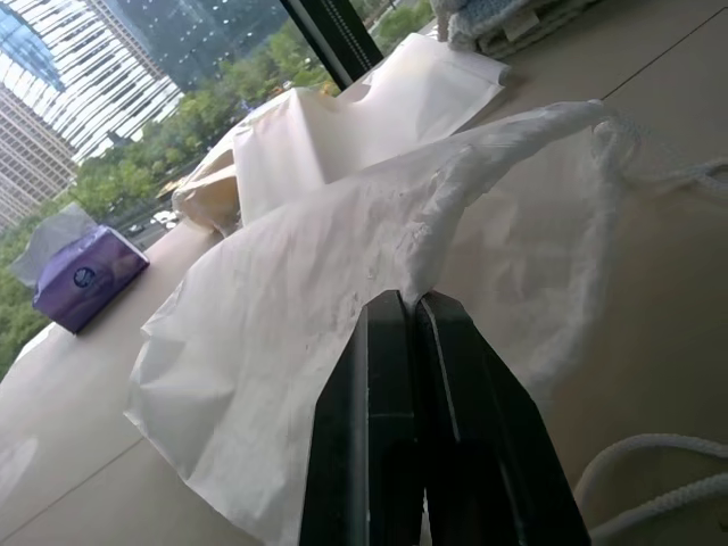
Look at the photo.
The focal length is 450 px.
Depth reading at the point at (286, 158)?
39.3 cm
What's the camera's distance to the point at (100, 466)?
33.3 cm
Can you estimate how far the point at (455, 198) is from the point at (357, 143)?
33.3 cm
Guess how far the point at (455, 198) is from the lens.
10.2 cm
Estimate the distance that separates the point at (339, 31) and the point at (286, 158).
44.3 cm
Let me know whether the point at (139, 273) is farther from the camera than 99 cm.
No
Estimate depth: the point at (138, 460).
31.3 cm
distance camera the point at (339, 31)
72.2 cm
